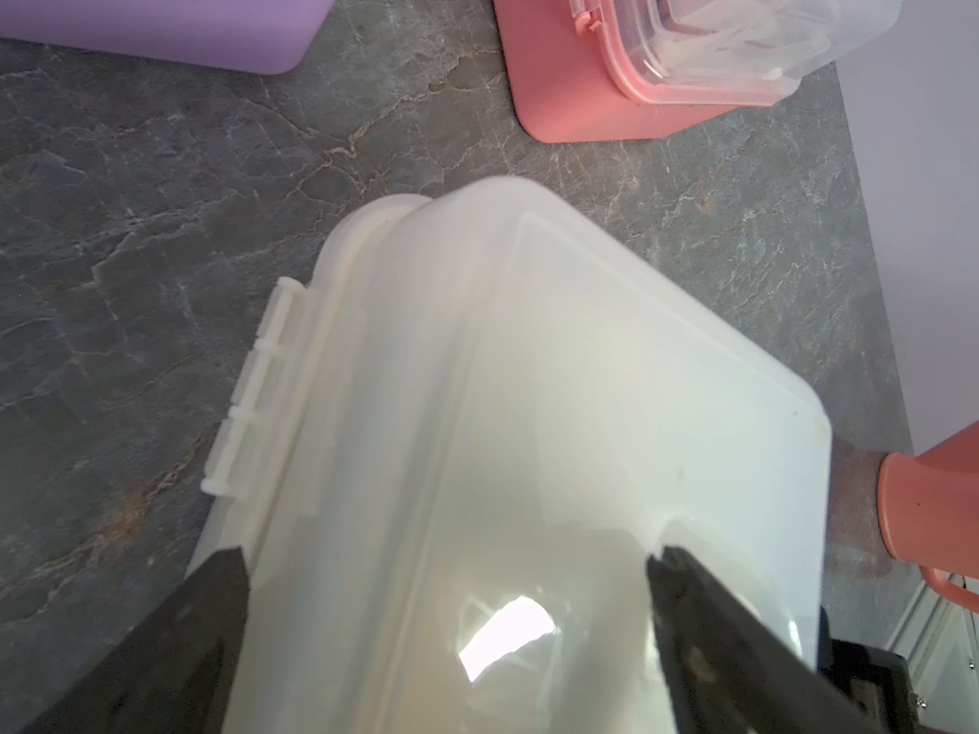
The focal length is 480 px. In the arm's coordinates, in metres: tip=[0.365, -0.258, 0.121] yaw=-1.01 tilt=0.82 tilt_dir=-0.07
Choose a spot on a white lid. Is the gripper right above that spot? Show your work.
White lid: pixel (564, 387)
Where the gripper would land: (438, 579)
Offset right in the picture ≈ 0.017 m
Offset up in the picture ≈ 0.035 m
Picture right, in the arm's axes = (cos(yaw), sin(yaw)) = (cos(-1.01), sin(-1.01)) = (0.532, -0.847)
Picture up, in the arm's axes = (-sin(yaw), cos(yaw)) = (0.847, 0.532)
Move = offset right × picture right + offset up × picture up = 0.017 × (0.532, -0.847) + 0.035 × (0.847, 0.532) = (0.039, 0.004) m
Goal = tip + move = (0.365, -0.258) + (0.039, 0.004) = (0.404, -0.254) m
Length of the move = √(0.039² + 0.004²) = 0.039 m
Lined up (within 0.02 m)? 0.039 ≥ 0.02, so no
